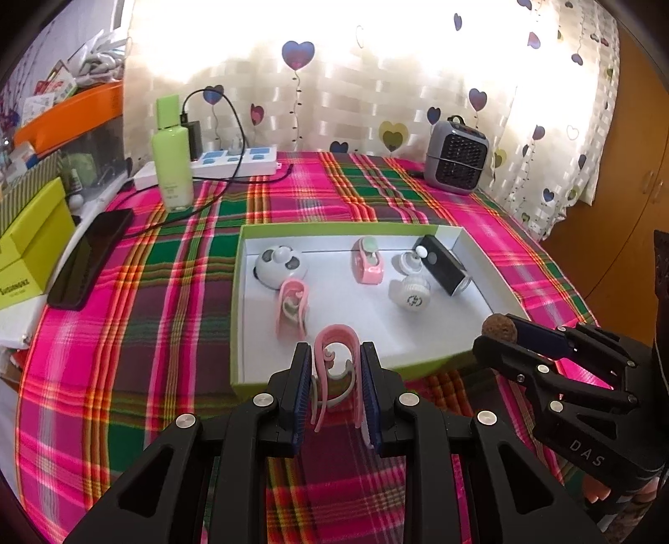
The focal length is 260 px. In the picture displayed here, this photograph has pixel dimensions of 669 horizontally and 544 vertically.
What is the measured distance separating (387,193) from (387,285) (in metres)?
0.203

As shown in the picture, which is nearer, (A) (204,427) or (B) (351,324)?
(A) (204,427)

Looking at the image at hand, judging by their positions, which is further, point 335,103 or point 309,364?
point 335,103

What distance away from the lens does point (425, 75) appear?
401mm

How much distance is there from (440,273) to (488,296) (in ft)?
0.196

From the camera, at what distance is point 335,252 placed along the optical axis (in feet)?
0.830

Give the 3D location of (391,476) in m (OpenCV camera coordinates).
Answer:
(0.035, 0.118, 0.124)

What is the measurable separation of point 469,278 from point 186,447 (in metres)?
0.244

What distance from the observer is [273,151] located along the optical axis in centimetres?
38.5

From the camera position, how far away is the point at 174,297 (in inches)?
7.63

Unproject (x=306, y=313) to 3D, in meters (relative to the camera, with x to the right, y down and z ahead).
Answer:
(-0.022, 0.023, 0.201)

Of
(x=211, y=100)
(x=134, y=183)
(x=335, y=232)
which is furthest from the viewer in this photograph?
(x=211, y=100)

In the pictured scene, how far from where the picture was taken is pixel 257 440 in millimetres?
61

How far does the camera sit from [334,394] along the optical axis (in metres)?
0.119

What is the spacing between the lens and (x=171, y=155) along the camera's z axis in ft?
0.748

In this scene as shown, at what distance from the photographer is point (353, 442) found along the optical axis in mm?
139

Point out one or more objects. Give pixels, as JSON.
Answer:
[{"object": "pink clip", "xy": [334, 352]}, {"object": "tray", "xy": [238, 293]}]

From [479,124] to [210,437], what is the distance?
76.3 centimetres
